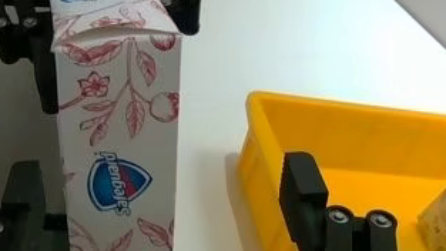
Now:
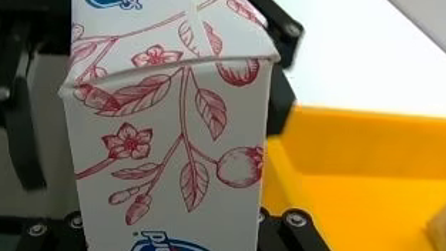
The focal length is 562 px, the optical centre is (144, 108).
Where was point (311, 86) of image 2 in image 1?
[315, 84]
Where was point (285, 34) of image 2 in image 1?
moved
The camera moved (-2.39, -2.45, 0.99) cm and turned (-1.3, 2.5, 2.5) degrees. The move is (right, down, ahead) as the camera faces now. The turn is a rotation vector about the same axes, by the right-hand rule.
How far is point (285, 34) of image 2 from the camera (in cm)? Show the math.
In image 1: it moved, so can't triangulate
Estimated depth ≈ 18.5 cm
